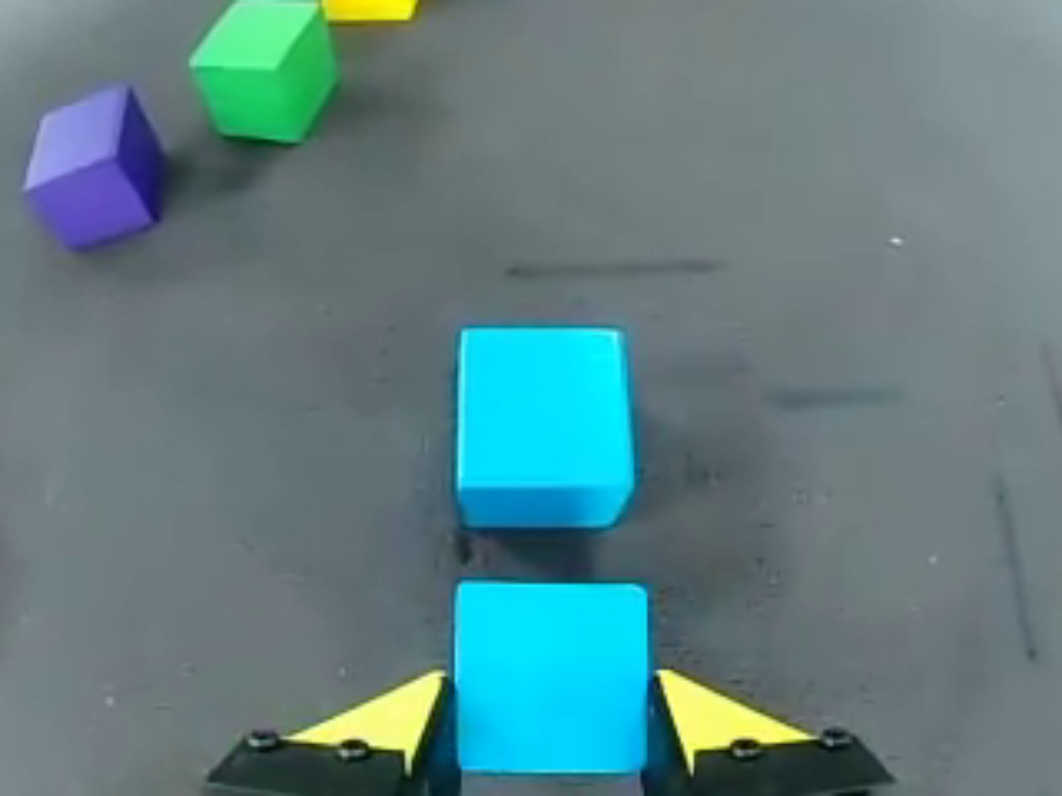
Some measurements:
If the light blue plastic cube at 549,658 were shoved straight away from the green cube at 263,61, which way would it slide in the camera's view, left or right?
right

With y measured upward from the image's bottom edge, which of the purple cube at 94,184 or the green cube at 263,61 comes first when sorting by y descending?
the green cube

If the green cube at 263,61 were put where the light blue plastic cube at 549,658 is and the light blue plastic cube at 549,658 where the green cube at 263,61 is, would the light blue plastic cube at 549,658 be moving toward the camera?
no

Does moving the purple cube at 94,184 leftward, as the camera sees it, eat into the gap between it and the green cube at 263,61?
no

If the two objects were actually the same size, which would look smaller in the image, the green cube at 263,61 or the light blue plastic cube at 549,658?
the green cube

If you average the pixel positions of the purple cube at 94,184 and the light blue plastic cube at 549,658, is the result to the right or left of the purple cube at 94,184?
right

